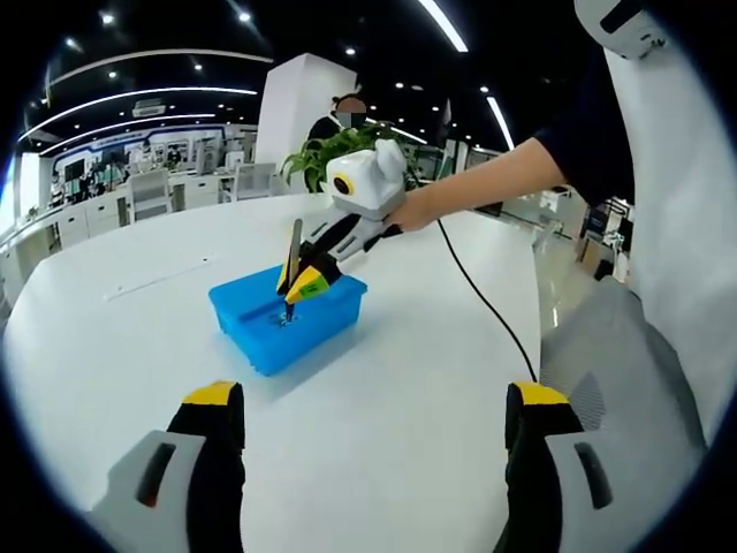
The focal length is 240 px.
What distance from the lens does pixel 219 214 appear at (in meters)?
0.720

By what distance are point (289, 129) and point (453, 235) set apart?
2.947 m

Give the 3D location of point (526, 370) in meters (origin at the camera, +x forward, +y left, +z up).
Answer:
(0.262, -0.205, -0.124)

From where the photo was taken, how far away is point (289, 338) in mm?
221

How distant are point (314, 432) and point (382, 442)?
57 mm

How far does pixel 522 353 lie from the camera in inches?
11.61

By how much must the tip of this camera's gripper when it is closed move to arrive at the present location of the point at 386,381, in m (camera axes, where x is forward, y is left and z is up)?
(0.120, -0.010, -0.049)

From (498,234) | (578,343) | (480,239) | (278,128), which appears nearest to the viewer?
(578,343)

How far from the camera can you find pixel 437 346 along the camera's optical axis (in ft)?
0.974

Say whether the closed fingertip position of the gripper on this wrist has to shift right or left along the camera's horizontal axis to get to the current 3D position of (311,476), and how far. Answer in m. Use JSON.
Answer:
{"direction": "left", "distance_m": 0.050}

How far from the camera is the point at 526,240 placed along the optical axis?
1119 mm

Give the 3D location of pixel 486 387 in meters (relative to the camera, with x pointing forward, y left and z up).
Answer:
(0.236, -0.129, -0.125)

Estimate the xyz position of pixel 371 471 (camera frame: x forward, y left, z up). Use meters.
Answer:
(0.144, 0.002, -0.150)

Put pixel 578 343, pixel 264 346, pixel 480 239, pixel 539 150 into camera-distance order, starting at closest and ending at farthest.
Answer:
pixel 264 346 → pixel 539 150 → pixel 578 343 → pixel 480 239

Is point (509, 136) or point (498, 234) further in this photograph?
point (509, 136)

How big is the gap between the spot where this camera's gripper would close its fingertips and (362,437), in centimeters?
9.6

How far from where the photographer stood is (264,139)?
9.917 ft

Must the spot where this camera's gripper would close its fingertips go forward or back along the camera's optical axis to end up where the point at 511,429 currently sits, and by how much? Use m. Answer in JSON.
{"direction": "back", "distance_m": 0.042}

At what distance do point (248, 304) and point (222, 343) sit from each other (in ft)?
0.222

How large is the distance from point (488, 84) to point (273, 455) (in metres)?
4.424

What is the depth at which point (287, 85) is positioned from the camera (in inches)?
97.84

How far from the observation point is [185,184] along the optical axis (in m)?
1.796

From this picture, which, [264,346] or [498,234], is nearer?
[264,346]

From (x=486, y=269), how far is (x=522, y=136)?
5.231 m

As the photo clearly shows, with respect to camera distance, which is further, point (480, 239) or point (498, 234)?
point (498, 234)

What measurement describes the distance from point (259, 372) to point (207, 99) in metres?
6.244

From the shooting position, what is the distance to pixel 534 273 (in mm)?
624
